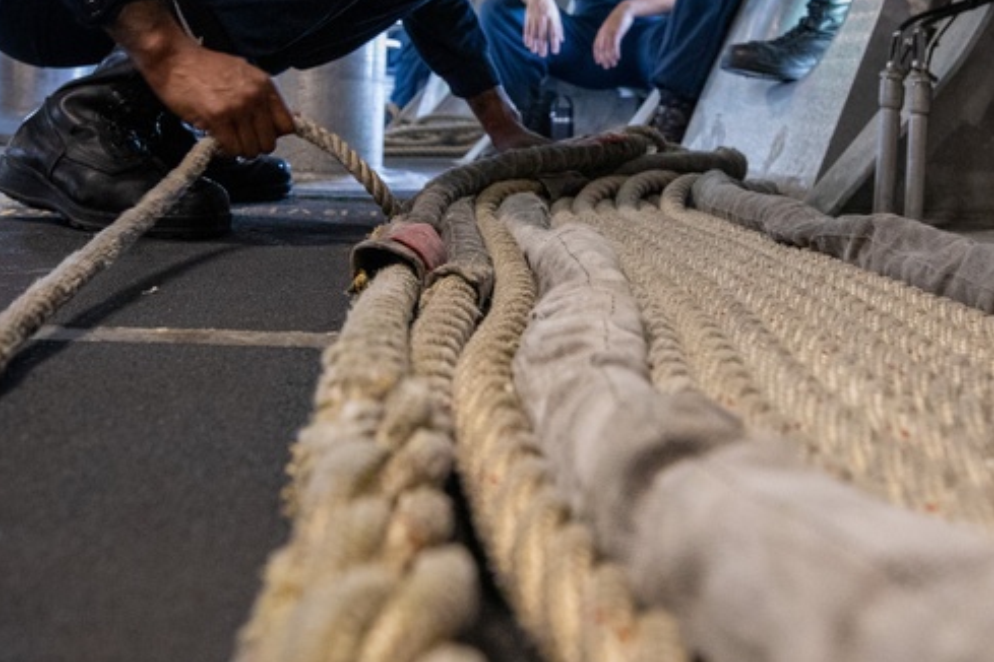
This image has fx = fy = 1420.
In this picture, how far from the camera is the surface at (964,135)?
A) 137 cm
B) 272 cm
B

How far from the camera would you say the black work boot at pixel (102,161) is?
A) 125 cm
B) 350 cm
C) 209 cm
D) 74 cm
C

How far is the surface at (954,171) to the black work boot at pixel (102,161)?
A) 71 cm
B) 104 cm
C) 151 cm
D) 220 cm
C

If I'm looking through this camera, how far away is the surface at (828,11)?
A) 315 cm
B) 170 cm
A

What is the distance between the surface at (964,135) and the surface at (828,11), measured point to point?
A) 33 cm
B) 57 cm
B

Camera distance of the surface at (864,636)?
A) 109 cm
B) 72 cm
B

